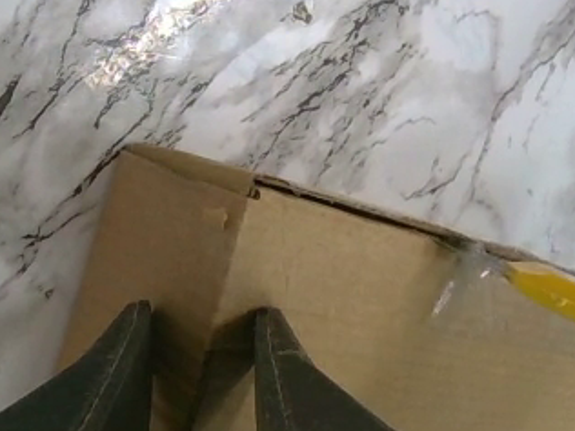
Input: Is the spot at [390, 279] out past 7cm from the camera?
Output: yes
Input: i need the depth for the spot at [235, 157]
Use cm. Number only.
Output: 19.3
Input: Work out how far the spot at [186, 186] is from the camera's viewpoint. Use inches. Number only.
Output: 5.7
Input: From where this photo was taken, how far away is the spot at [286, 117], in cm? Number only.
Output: 20.1
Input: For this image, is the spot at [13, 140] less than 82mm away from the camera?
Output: no
